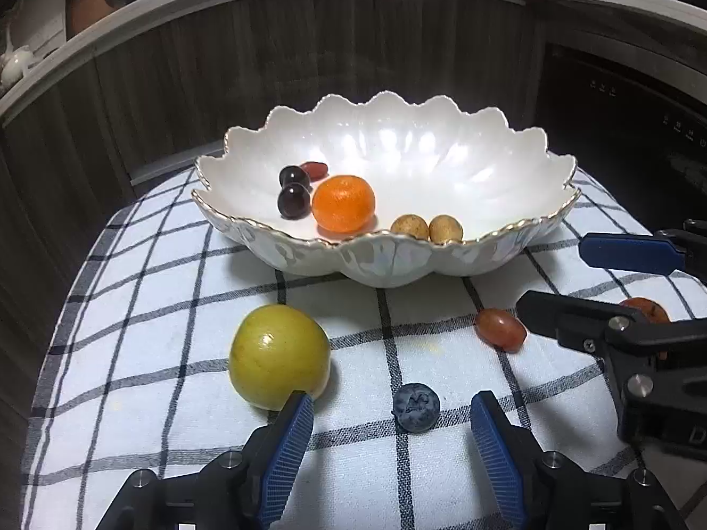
[INFO] the red grape physical width: 0.02 meters
[INFO] farther of the red grape and the green-yellow fruit: The red grape
[INFO] depth reading for the checked cloth: 0.15 meters
[INFO] camera-nearest of the white scalloped bowl and the tangerine: The white scalloped bowl
[INFO] the white scalloped bowl at (502, 249)–the blueberry at (415, 407) distance: 0.08 meters
[INFO] the blueberry measured width: 0.02 meters
[INFO] distance the red grape at (500, 329) to the green-yellow fruit at (279, 357): 0.11 meters
